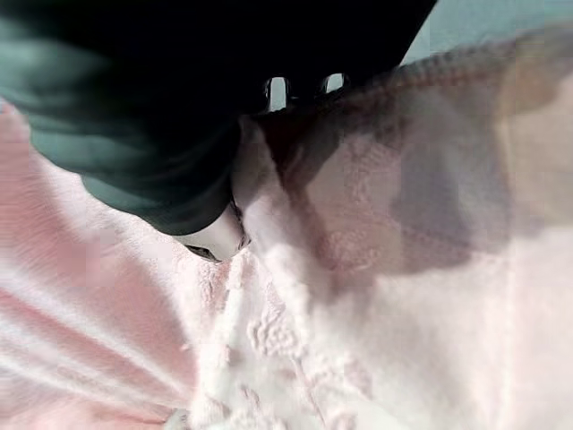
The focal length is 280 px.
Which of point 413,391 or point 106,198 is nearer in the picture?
point 106,198

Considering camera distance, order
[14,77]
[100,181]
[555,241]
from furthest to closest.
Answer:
[555,241], [100,181], [14,77]

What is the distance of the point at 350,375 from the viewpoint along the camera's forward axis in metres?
0.132

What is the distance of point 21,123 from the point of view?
0.107 meters

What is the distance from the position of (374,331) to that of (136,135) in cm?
12.6

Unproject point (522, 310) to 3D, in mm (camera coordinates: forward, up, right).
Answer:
(130, -38, 116)

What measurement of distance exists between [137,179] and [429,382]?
0.153 meters

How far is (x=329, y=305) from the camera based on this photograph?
0.418ft

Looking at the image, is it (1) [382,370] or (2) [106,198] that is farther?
(1) [382,370]

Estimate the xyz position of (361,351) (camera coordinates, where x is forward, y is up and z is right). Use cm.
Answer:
(13.1, -5.7, 4.1)

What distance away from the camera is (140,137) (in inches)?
2.48

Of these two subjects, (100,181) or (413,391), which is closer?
(100,181)

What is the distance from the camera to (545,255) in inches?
5.01

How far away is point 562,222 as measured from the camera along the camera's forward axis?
124 mm

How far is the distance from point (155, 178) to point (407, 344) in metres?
0.133

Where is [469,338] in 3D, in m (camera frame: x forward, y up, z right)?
(0.136, -0.053, 0.095)

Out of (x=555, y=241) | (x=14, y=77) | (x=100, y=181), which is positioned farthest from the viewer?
(x=555, y=241)

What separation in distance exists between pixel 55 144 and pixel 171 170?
2.5 cm

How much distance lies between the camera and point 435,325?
137mm

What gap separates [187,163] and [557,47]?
0.167 metres

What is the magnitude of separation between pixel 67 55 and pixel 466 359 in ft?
0.594

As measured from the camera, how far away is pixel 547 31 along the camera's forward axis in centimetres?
12.1

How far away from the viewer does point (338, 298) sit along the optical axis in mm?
130
